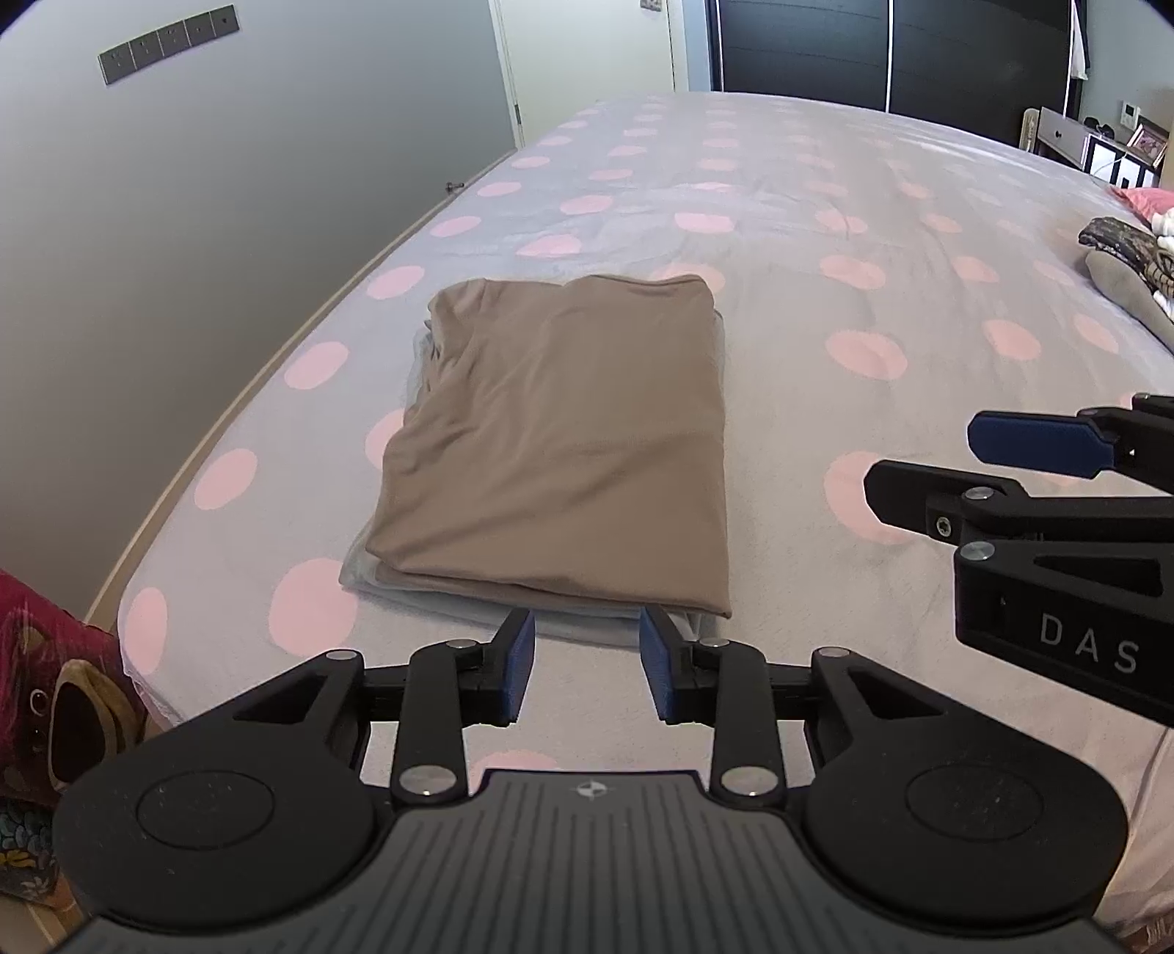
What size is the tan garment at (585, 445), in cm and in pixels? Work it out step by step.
Actual size ~ 19.2 cm
Endpoints: (387, 445), (723, 445)
Apparent size = 723 - 387 = 336 px
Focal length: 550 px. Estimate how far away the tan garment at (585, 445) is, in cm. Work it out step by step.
Depth = focal length * actual size / apparent size = 550 * 19.2 / 336 = 31.4 cm
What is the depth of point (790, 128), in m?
0.92
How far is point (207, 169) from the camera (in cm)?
92.0
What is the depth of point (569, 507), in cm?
29.0
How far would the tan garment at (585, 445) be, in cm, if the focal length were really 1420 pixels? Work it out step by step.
Depth = focal length * actual size / apparent size = 1420 * 19.2 / 336 = 81.1 cm
